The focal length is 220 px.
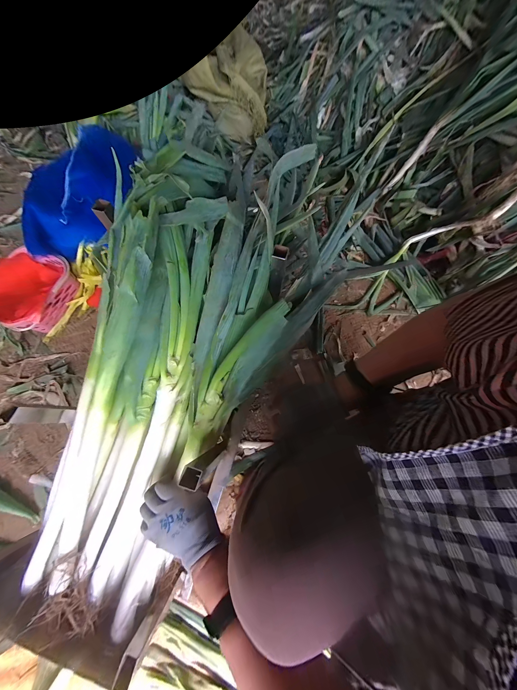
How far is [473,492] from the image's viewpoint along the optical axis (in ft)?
0.478

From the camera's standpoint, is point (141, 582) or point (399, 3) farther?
point (399, 3)

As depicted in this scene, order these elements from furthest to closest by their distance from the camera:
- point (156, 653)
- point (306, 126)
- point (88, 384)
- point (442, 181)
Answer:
1. point (306, 126)
2. point (442, 181)
3. point (156, 653)
4. point (88, 384)

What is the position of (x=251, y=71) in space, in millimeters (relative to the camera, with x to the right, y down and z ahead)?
(-30, -1243, 1000)

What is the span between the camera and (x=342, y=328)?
85.0cm

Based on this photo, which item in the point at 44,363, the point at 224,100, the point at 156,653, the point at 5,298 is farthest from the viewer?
the point at 224,100

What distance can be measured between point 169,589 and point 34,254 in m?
0.999

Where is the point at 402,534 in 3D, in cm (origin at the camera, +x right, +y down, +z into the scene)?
(12.6, 16.6, 19.2)

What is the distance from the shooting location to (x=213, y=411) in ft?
1.188

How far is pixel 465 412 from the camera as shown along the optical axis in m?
0.181

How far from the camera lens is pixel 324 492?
0.324 metres

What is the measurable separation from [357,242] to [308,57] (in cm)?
103.3

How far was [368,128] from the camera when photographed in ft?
3.429

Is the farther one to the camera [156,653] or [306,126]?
[306,126]

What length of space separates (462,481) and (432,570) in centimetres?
8.0

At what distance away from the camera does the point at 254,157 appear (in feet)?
3.749

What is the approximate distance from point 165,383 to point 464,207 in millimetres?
1164

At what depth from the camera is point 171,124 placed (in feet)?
2.773

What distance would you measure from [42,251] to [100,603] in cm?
93.6

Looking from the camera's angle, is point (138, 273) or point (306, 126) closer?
point (138, 273)

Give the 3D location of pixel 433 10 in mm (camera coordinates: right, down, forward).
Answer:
(730, -1391, 914)

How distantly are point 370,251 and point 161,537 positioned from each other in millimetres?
1122

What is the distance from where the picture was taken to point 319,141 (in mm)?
1142
